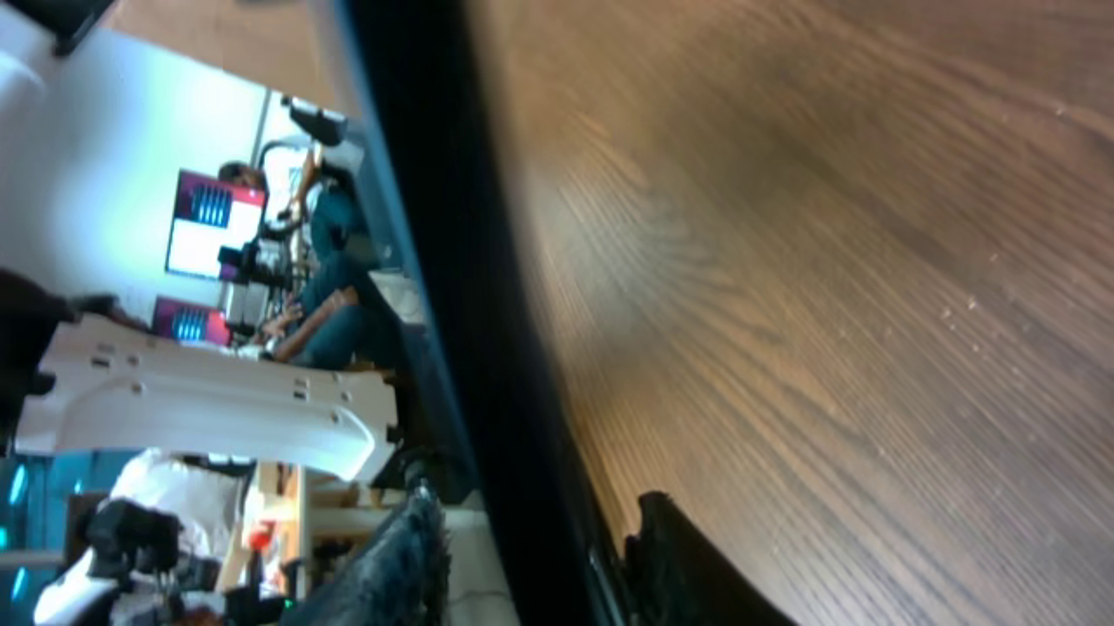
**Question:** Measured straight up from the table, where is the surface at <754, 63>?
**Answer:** 0.0cm

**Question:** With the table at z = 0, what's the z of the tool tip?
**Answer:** 23.3cm

